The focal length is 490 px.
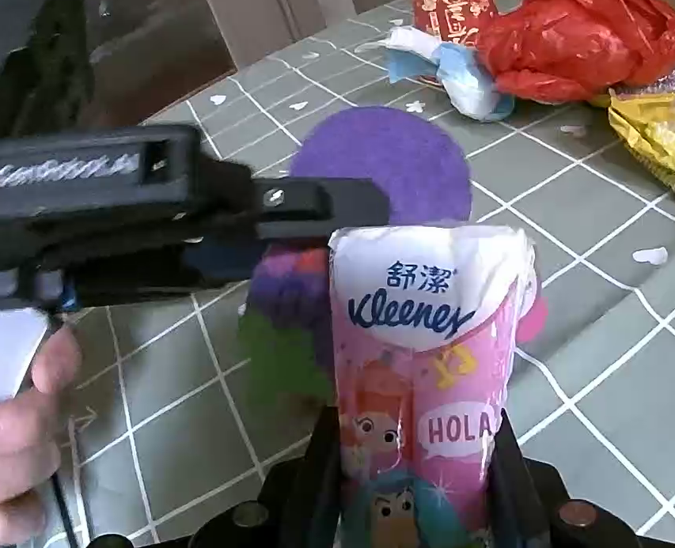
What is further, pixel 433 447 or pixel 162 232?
pixel 162 232

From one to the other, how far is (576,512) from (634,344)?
96 millimetres

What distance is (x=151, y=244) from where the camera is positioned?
124 mm

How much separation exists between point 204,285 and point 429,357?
4.75 inches

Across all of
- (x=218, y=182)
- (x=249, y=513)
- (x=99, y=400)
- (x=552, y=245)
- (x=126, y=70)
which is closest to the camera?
(x=249, y=513)

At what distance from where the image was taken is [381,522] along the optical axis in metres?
0.091

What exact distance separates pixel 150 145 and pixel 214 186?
0.019 meters

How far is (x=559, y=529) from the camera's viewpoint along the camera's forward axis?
6.7 cm

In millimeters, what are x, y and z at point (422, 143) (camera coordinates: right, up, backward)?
(27, 43, -156)

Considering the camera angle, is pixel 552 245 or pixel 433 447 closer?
pixel 433 447

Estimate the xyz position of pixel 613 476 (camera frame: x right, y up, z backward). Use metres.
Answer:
(0.079, -0.060, -0.116)

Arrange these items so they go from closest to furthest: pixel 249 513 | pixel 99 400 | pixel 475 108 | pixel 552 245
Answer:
pixel 249 513 < pixel 552 245 < pixel 99 400 < pixel 475 108

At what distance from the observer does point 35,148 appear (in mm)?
89

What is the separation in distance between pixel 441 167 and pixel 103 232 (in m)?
0.103

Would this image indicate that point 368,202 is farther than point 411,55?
No

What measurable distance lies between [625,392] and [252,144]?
0.285m

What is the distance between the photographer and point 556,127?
0.241m

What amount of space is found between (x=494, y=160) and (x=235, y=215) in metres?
0.160

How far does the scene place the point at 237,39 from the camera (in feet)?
2.725

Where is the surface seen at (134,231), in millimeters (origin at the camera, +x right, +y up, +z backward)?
(-52, 11, -116)

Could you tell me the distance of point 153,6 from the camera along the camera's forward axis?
0.948 metres

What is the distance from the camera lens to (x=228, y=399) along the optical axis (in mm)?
184

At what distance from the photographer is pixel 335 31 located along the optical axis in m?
0.472
